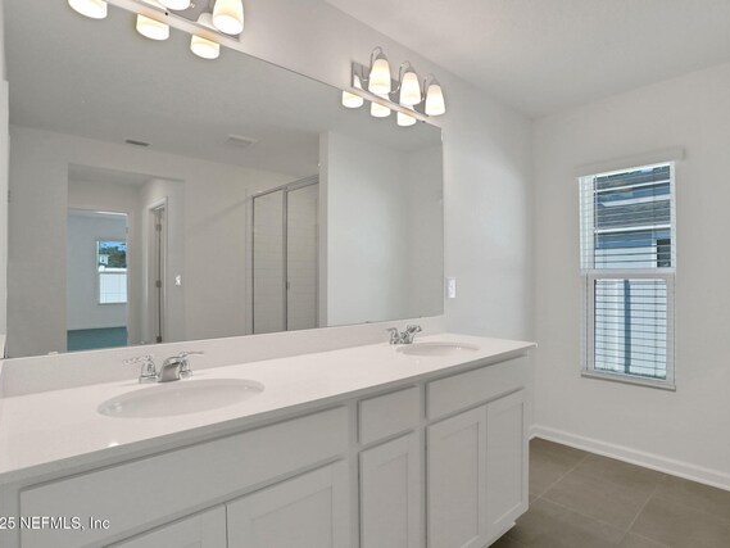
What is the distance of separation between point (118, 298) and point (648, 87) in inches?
127

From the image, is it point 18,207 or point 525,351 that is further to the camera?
point 525,351

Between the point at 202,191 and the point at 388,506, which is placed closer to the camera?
the point at 388,506

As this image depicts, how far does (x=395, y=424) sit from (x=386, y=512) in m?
0.28

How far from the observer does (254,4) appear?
1.69 meters

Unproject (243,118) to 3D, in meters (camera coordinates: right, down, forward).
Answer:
(-0.49, -0.63, 1.71)

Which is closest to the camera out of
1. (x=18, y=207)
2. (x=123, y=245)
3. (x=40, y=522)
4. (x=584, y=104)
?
(x=40, y=522)

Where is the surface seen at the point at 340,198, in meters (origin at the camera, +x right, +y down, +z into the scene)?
(-0.12, -0.37, 2.02)

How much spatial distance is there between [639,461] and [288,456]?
268 centimetres

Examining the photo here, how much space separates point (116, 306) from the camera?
4.65ft

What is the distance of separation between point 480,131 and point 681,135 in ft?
4.03

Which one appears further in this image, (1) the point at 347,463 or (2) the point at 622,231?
(2) the point at 622,231

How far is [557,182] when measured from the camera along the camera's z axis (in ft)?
10.3

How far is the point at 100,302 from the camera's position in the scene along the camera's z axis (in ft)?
4.57

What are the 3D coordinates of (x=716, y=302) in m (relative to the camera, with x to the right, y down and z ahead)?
(2.09, 0.17, 2.41)

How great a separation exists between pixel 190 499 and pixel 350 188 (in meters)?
1.51

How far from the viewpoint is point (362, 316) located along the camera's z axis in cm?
211

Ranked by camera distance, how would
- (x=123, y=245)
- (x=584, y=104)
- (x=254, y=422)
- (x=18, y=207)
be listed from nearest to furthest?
(x=254, y=422), (x=18, y=207), (x=123, y=245), (x=584, y=104)

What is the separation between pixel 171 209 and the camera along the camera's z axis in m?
1.55

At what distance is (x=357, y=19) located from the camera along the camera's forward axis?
2047 mm

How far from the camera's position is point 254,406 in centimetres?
106

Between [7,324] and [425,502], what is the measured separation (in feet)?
4.72

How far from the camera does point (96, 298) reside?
139cm
